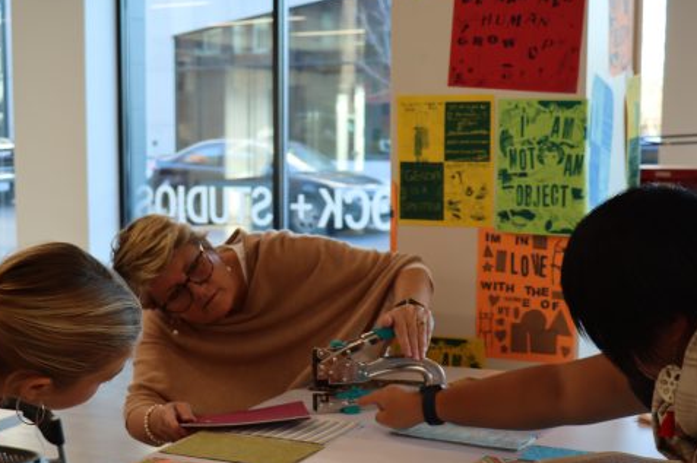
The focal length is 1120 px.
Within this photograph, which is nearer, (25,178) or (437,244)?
(437,244)

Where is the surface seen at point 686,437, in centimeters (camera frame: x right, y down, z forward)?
(47, 29, 159)

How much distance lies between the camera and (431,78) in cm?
278

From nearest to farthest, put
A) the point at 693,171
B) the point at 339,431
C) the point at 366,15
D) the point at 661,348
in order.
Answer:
the point at 661,348
the point at 339,431
the point at 693,171
the point at 366,15

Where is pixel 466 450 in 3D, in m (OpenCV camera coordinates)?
(0.21, 0.40, 2.03)

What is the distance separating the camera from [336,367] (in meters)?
2.12

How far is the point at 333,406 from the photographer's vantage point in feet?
7.66

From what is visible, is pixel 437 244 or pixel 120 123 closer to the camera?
pixel 437 244

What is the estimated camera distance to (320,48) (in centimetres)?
768

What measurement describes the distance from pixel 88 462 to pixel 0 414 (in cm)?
75

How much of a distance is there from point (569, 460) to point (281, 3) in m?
6.23

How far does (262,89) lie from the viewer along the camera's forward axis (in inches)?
310

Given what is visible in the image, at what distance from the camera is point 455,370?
2748mm

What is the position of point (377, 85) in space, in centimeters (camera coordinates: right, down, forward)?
(19, -98, 762)

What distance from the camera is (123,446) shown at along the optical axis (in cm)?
485

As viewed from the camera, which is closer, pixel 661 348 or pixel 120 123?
pixel 661 348

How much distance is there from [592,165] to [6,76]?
6.76 m

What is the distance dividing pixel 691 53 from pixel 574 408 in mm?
4916

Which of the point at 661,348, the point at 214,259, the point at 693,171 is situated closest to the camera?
the point at 661,348

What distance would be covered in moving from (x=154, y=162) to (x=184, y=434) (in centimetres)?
625

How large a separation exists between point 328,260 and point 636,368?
126 cm

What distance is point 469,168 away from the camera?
2762mm

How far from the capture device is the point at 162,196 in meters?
8.27
